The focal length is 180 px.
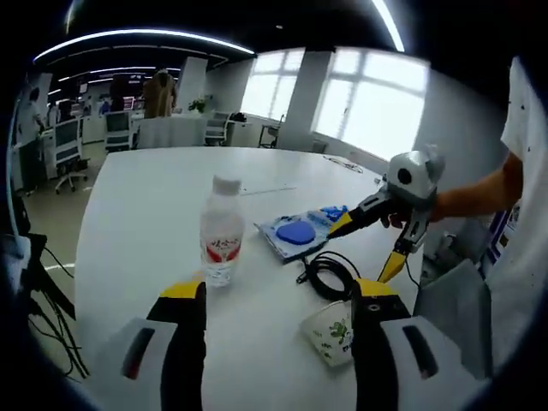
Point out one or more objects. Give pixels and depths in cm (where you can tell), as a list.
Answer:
- paper cup (332, 332): 17.2 cm
- white counter (145, 197): 39.5 cm
- packet (297, 232): 43.0 cm
- cable (332, 275)
- water bottle (222, 232)

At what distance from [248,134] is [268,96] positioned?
109.7 centimetres

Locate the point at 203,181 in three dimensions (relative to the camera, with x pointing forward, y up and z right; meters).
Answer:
(0.564, 0.074, -0.253)

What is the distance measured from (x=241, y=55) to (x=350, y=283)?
5630 mm

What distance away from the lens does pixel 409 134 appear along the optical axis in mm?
1878

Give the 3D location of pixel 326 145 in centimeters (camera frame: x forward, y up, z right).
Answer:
(282.1, 96.4, 79.4)

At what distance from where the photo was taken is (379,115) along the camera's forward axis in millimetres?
2130

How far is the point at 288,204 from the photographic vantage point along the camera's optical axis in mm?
579

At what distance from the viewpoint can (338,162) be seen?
1682 mm

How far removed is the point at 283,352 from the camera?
7.12 inches

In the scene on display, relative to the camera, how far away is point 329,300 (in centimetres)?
27.9

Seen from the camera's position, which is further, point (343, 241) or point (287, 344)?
point (343, 241)

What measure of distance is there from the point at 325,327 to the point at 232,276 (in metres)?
0.16

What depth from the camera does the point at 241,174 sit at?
709 mm

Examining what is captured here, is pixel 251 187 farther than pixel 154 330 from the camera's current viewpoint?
Yes

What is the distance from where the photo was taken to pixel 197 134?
1.05m

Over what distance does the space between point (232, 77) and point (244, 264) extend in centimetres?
563.0

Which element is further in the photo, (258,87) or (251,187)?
(258,87)
